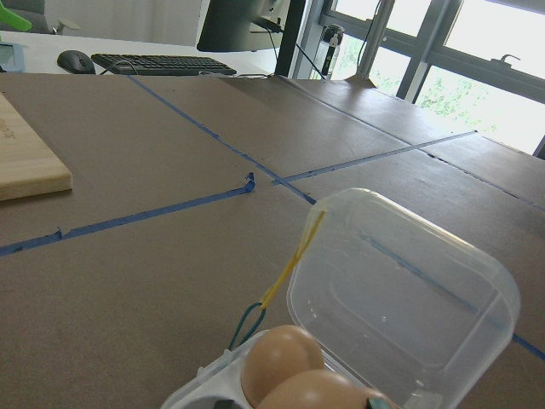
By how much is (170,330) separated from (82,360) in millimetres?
56

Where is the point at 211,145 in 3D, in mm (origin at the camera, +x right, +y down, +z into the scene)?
(-86, -86, 554)

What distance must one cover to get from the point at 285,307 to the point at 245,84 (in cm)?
67.6

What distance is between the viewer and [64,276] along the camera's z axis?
0.284 metres

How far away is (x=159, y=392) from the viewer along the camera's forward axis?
22.8 cm

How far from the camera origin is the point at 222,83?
851mm

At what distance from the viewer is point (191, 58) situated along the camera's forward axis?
4.324 ft

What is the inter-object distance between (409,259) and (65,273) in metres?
0.237

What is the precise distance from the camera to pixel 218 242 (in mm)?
365

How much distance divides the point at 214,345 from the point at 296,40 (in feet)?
3.207

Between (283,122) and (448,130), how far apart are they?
0.507 meters

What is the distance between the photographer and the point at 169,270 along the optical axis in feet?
1.038

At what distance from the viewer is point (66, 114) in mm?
518

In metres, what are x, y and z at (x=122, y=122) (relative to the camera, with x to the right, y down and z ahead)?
(-0.206, -0.116, 0.542)

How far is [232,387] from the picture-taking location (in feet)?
0.643

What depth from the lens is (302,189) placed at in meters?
0.504

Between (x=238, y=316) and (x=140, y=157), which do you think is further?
(x=140, y=157)

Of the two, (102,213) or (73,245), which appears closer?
(73,245)

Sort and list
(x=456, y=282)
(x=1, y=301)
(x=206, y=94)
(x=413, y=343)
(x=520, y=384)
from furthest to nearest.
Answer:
(x=206, y=94) > (x=520, y=384) > (x=1, y=301) > (x=413, y=343) > (x=456, y=282)

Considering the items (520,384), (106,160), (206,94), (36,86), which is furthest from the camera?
(206,94)

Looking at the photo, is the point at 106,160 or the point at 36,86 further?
the point at 36,86

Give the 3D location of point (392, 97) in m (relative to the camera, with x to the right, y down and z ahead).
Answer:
(0.364, -0.332, 1.203)

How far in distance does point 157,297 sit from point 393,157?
1.774ft
